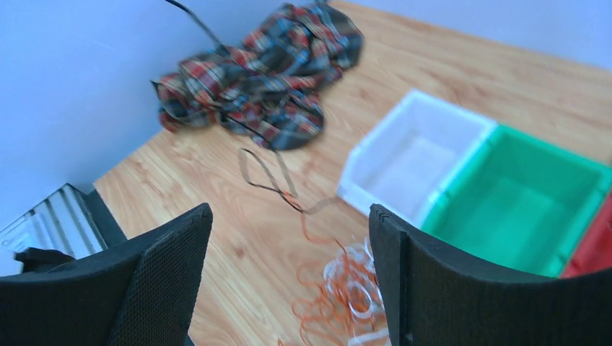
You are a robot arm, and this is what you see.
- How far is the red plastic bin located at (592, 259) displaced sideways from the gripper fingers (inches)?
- Right: 11.2 inches.
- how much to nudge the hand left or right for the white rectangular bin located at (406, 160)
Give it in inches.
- Right: 6.3 inches.
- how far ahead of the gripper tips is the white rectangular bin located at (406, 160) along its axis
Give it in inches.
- 9.2 inches.
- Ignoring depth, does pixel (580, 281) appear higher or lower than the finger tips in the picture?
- Lower.
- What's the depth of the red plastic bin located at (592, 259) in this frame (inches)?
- 11.7 inches.
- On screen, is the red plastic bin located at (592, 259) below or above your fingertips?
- Below.
